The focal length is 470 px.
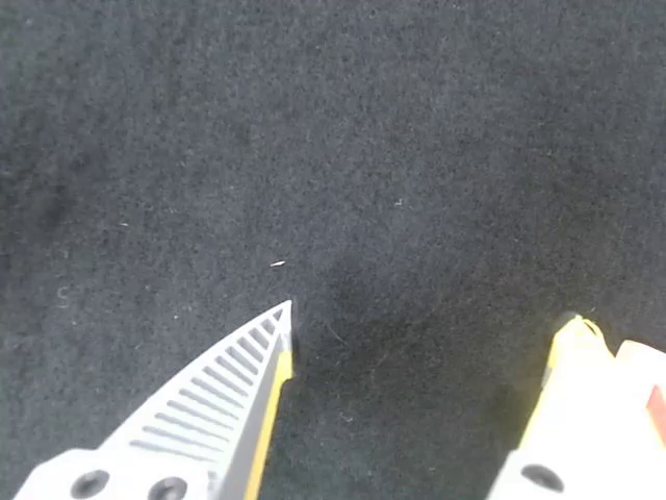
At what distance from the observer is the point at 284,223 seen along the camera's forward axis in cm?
14.9

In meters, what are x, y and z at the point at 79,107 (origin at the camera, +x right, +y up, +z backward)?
(-0.073, 0.041, -0.144)

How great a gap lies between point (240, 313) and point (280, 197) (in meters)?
0.038

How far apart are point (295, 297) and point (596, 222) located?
0.105 meters

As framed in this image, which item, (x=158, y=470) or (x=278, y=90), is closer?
(x=158, y=470)

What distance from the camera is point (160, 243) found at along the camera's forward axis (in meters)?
0.145

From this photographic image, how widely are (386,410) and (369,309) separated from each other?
0.033 meters

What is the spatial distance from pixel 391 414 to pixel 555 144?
104 millimetres

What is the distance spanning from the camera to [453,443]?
154 millimetres

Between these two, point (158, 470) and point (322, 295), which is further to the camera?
point (322, 295)

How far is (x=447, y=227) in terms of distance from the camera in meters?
0.155

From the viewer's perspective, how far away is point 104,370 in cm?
14.3

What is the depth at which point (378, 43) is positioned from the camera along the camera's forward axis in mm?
153

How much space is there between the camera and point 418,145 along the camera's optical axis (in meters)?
0.154

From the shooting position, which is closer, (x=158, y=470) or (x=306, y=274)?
(x=158, y=470)

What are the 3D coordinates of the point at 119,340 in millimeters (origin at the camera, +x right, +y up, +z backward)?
(-61, -29, -143)

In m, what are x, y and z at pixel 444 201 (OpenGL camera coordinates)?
(0.040, 0.014, -0.155)

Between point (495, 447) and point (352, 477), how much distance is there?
0.048 meters

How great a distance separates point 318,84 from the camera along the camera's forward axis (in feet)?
0.496

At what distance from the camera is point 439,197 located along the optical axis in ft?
0.507

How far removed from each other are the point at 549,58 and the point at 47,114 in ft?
0.529
